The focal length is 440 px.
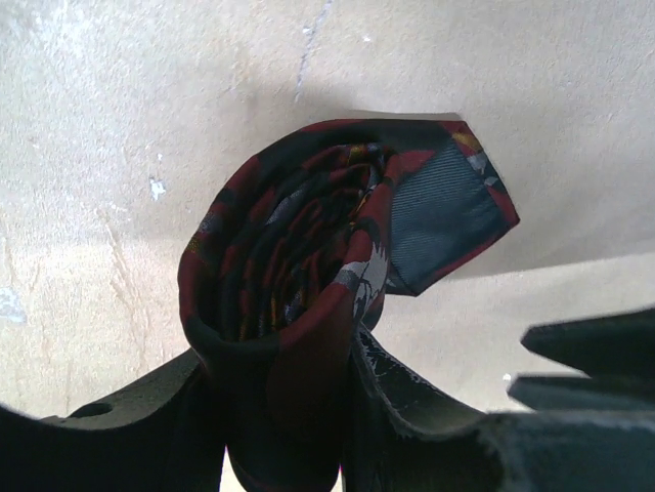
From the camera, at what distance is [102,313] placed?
0.187 metres

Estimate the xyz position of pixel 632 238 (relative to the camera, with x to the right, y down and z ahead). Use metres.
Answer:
(0.148, -0.004, 0.215)

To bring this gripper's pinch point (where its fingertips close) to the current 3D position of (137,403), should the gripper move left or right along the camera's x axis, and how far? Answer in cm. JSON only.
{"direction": "left", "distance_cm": 2.2}

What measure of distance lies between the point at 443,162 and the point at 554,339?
0.275ft

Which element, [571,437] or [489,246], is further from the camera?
[489,246]

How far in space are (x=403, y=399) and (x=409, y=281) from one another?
12.4 centimetres

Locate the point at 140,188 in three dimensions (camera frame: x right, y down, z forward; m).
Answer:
(-0.070, -0.022, 0.163)

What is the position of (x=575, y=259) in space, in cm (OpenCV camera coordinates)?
(12.1, 0.7, 21.6)

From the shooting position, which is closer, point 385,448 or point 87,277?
point 385,448

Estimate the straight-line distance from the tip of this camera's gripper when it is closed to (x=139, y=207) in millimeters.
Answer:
76

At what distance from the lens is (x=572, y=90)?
0.567 ft

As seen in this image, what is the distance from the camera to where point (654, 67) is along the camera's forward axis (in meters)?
0.174

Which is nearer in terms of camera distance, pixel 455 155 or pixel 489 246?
pixel 455 155

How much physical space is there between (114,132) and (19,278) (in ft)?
0.245

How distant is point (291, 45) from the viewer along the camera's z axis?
0.486 ft

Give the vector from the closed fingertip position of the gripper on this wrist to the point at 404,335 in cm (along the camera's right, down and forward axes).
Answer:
(5.0, 1.9, 7.4)

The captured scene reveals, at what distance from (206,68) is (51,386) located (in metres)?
0.164

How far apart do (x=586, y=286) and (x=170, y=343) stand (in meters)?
0.208

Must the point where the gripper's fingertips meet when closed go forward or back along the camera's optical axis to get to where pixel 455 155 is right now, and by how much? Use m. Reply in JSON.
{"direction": "forward", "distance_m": 0.026}

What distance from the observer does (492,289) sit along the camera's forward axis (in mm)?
217

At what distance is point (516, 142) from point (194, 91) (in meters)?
0.126

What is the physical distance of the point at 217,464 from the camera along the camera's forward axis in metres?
0.105

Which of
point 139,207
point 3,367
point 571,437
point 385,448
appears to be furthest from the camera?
point 3,367

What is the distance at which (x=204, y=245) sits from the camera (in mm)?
117

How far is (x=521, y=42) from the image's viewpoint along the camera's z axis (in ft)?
0.527

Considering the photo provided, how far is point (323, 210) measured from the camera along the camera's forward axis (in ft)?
0.478

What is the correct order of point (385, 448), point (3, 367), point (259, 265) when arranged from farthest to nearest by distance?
1. point (3, 367)
2. point (259, 265)
3. point (385, 448)
